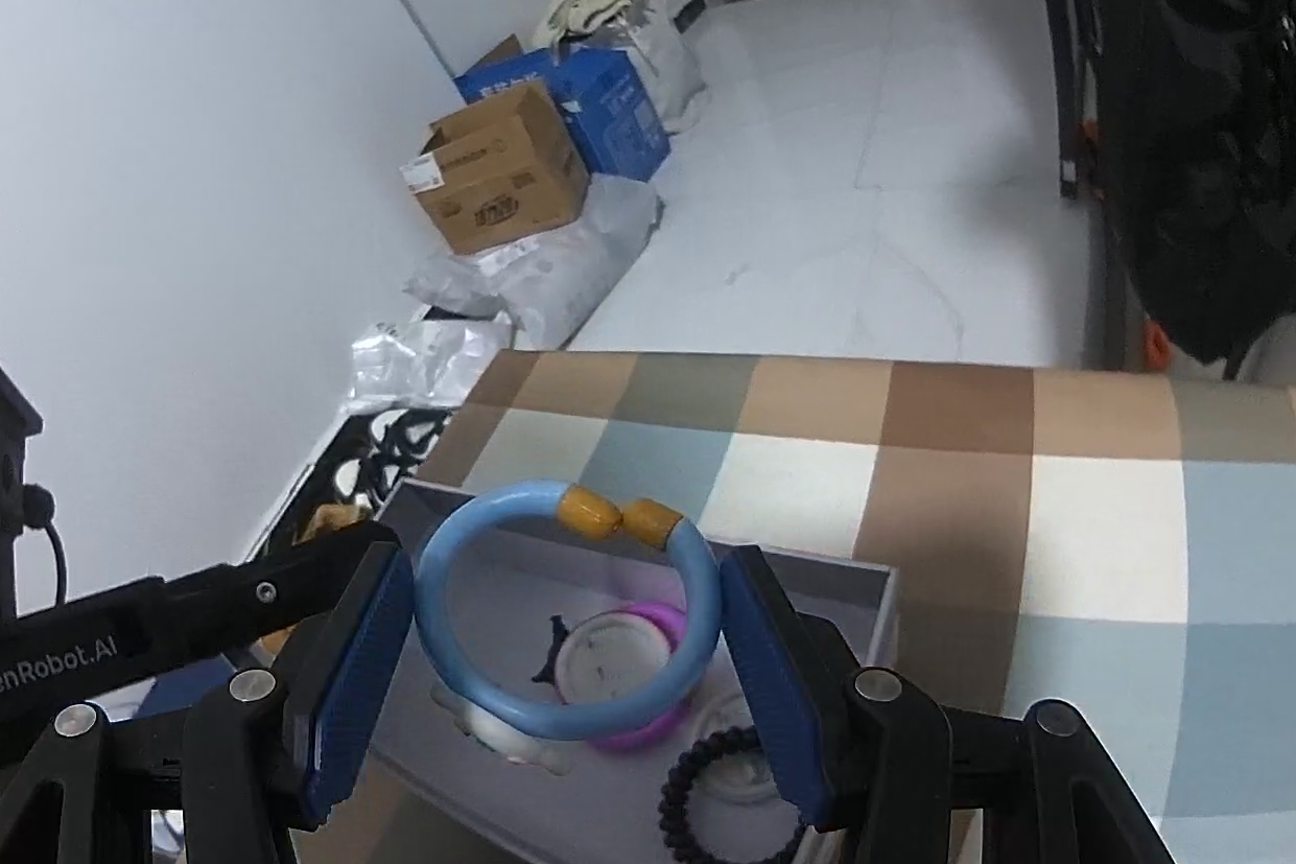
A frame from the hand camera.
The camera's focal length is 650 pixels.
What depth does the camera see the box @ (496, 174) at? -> 104.3cm
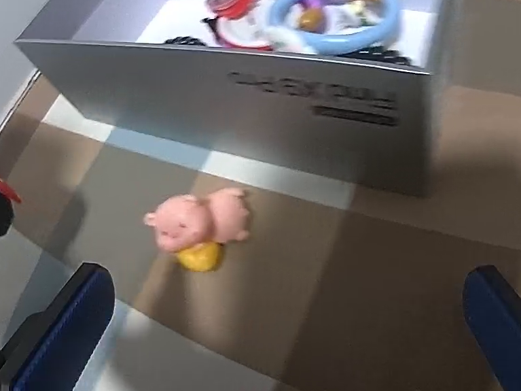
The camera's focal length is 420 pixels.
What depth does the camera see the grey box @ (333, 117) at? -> 11.5cm
